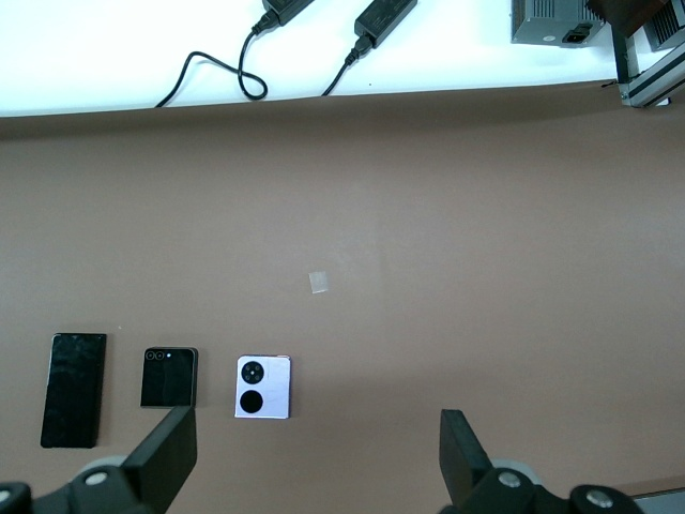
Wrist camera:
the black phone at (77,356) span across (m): 0.07
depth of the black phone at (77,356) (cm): 58
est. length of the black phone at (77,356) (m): 0.16
